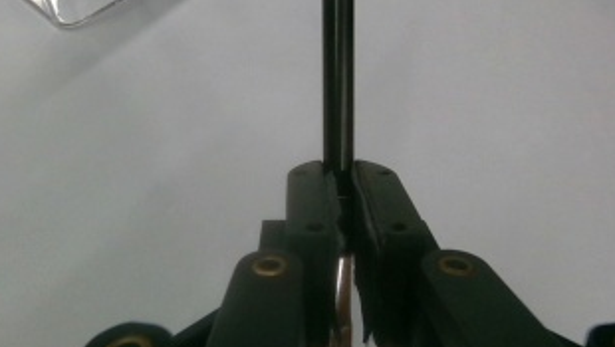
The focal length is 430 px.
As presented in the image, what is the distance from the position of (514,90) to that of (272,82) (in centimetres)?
13.0

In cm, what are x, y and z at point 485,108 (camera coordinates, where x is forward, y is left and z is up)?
(22.1, -9.1, 3.4)

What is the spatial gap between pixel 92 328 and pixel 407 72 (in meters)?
0.18

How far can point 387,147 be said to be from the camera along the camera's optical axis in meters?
0.20

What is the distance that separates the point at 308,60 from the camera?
0.22 metres

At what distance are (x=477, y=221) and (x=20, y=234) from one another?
18.2cm

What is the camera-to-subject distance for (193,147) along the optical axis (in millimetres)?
182

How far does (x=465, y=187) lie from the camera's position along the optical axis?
196 mm

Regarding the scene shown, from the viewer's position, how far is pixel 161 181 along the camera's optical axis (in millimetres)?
173

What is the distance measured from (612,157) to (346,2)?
202 mm

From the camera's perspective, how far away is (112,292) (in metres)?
0.15

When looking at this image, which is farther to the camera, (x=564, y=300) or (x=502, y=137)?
(x=502, y=137)

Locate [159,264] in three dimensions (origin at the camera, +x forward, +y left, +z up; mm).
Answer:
(157, 54, -34)

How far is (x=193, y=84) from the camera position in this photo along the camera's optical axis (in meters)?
0.20

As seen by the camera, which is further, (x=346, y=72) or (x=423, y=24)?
(x=423, y=24)

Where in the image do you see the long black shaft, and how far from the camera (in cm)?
(336, 42), 8.4 cm

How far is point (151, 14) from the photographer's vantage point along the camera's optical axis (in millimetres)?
212
